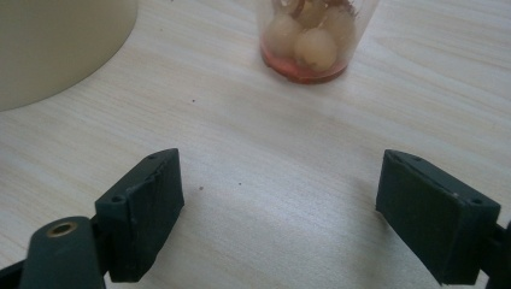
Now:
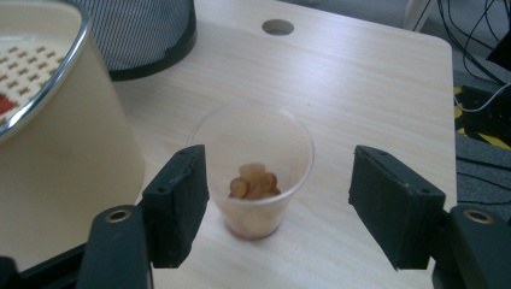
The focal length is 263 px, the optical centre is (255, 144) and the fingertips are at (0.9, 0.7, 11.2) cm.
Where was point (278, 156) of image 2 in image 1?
out of view
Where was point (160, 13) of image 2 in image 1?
out of view
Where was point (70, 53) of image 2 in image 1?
out of view
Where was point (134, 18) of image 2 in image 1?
out of view
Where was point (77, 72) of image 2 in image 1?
out of view
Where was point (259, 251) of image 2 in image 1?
[320, 99]
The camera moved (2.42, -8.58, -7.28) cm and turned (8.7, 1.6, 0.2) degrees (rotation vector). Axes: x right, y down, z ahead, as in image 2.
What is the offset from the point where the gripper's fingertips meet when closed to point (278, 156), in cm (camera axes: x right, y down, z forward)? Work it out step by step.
Same point in image 1: out of view, so can't triangulate
Depth by eye ≈ 19.7 cm
Right of the camera = (x − centre x) × depth ÷ focal length = (278 − 255) × 19.7 ÷ 263 = 1.7 cm
Down from the camera = (y − centre y) × depth ÷ focal length = (156 − 144) × 19.7 ÷ 263 = 0.9 cm
From the fingertips = (right, down, depth) − fingertips = (1.7, 0.9, 19.7) − (0.9, 0.7, 11.2) = (0.8, 0.2, 8.5) cm
Between the fingers? no
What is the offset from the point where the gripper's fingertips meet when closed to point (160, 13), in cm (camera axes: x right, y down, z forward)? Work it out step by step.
Same point in image 1: out of view, so can't triangulate
Depth by eye ≈ 28.2 cm
Right of the camera = (x − centre x) × depth ÷ focal length = (160 − 255) × 28.2 ÷ 263 = -10.2 cm
Down from the camera = (y − centre y) × depth ÷ focal length = (13 − 144) × 28.2 ÷ 263 = -14.0 cm
From the fingertips = (right, down, depth) − fingertips = (-10.2, -14.0, 28.2) − (0.9, 0.7, 11.2) = (-11.1, -14.7, 17.0) cm
Between the fingers? no
